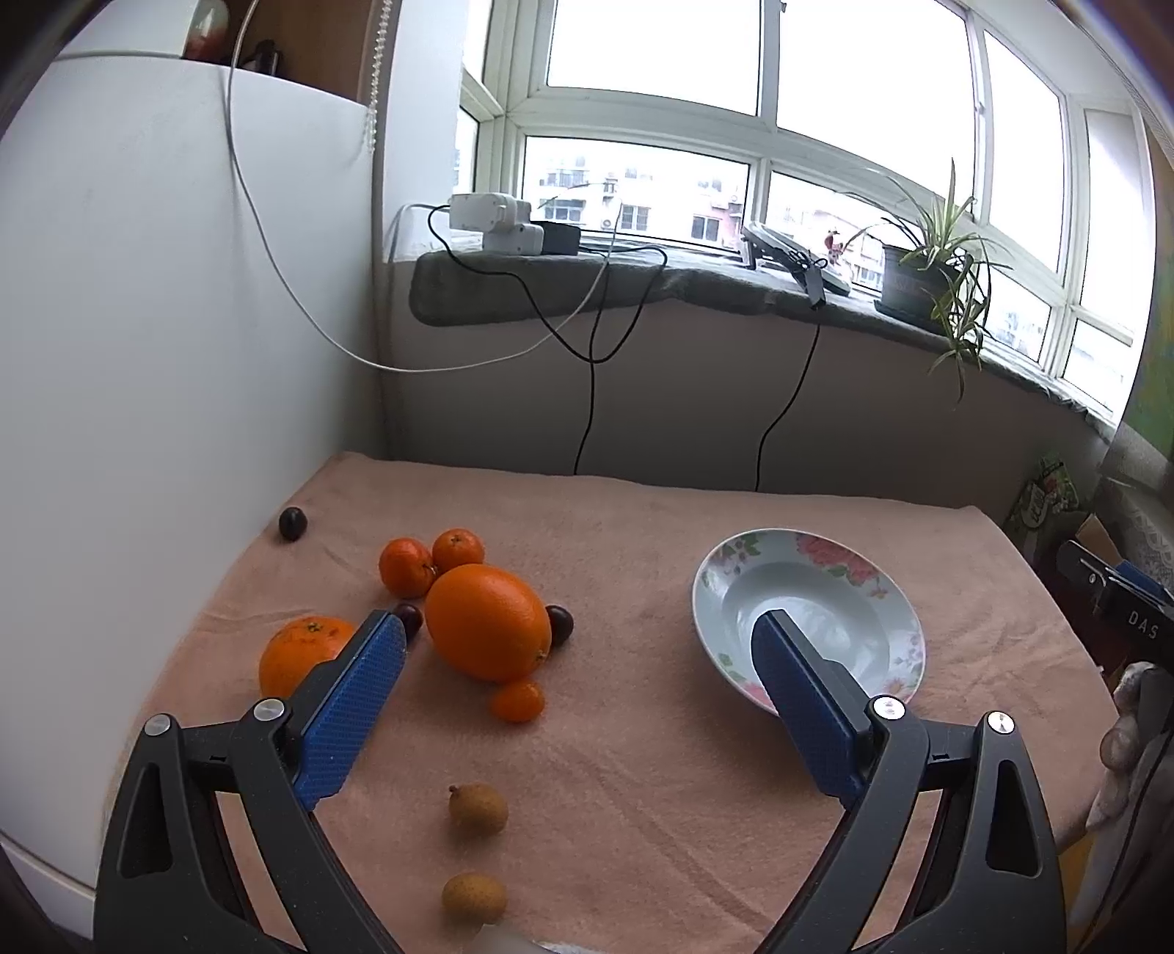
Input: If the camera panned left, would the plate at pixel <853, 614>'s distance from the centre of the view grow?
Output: yes
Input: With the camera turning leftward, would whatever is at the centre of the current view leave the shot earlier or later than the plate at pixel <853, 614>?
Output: later
